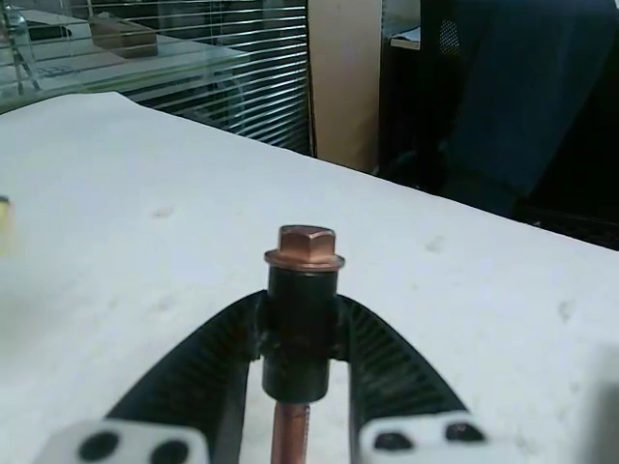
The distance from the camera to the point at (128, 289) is 0.312 meters.
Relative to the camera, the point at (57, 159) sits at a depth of 0.476 meters.
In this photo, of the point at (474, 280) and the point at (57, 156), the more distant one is the point at (57, 156).
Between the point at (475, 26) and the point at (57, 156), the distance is 0.479 meters.
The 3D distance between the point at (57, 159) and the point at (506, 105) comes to 0.483 meters.
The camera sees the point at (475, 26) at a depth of 0.475 meters.
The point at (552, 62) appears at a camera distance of 0.429 meters.
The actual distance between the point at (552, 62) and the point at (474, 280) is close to 0.245 meters.
